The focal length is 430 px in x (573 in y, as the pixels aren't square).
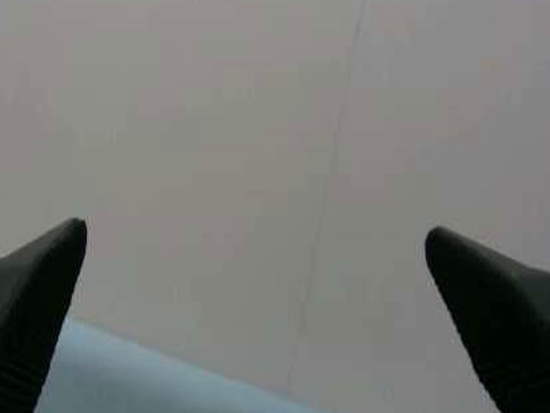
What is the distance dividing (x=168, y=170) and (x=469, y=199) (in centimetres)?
52.1

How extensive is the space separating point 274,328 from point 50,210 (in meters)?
0.415

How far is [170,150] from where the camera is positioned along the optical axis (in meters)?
0.747

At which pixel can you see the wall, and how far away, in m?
[198,79], 0.772 m

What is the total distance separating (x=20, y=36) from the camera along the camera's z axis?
748 millimetres

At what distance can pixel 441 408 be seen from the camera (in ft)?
2.391

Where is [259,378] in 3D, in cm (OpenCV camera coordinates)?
(-2.6, 21.2, 70.1)

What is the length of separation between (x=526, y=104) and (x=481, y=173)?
128 mm

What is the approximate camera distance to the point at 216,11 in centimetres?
79.5

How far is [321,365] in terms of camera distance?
71.7 cm

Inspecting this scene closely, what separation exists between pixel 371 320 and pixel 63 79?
0.625m

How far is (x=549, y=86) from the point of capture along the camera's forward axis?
841 millimetres

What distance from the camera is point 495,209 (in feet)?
2.613

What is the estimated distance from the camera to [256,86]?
78.2 cm

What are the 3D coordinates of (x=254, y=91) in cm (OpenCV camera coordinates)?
(-3.9, -15.2, 78.0)
